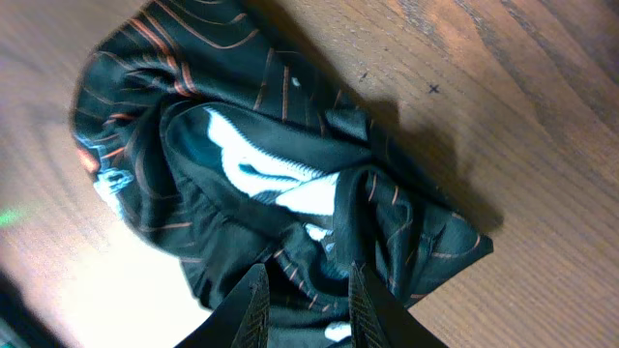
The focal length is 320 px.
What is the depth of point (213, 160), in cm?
16.4
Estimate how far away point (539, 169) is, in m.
0.162
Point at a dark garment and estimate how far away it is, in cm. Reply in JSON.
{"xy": [191, 63], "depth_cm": 15.4}
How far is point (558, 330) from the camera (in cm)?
17.3
